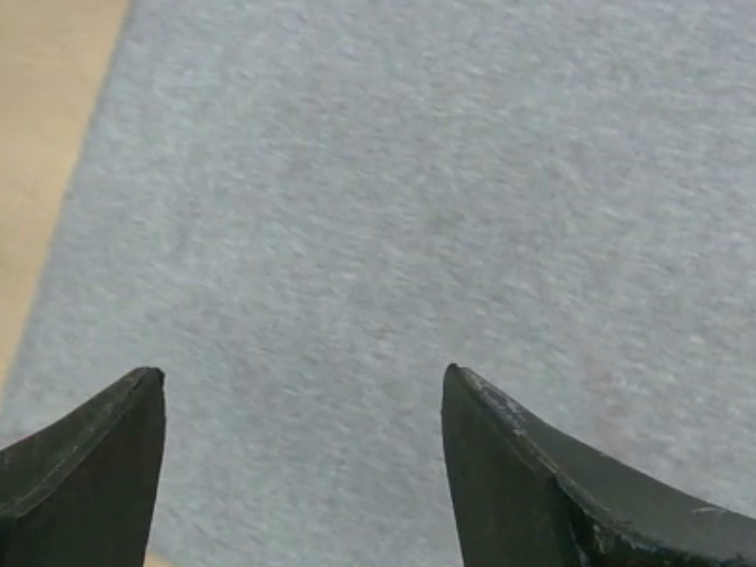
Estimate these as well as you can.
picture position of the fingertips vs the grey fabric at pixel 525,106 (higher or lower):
lower
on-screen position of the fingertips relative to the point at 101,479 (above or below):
above
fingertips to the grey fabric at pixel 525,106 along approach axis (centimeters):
19.9
